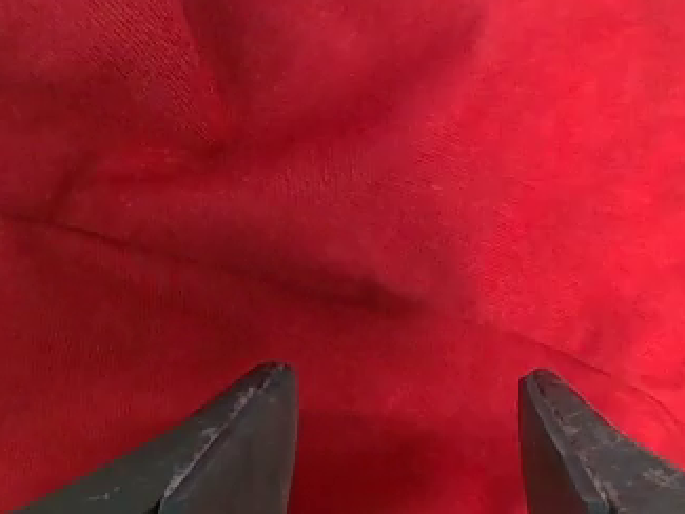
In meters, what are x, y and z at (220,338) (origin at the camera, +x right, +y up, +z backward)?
(-0.022, -0.015, -0.156)

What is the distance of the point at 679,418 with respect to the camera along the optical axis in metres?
0.20

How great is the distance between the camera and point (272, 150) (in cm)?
14.7

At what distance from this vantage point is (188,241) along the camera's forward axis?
5.82 inches

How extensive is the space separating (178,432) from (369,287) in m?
0.06

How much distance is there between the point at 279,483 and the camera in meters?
0.14

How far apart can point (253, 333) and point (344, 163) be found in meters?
0.04

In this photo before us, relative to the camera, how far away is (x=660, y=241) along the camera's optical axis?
0.18 meters

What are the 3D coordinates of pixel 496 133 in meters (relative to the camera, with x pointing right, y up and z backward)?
(0.030, 0.024, -0.158)

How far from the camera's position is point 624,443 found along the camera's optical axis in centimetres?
9.8

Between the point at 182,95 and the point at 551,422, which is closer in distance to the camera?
the point at 551,422

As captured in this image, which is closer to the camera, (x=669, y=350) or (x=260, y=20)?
(x=260, y=20)

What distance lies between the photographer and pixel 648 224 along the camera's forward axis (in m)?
0.18

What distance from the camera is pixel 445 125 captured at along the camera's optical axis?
0.15 metres

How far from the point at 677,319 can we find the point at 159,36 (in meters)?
0.13

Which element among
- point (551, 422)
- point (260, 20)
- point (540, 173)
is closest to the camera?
point (551, 422)

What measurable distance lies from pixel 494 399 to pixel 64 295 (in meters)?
0.09

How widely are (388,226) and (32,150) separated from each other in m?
0.06

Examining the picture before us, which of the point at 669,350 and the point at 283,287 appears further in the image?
the point at 669,350

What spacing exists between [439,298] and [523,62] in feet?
0.16

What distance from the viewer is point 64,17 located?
0.416ft

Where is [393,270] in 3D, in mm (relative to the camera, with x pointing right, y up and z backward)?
(10, -3, -162)

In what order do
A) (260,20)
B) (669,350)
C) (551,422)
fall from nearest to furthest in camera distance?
(551,422) → (260,20) → (669,350)
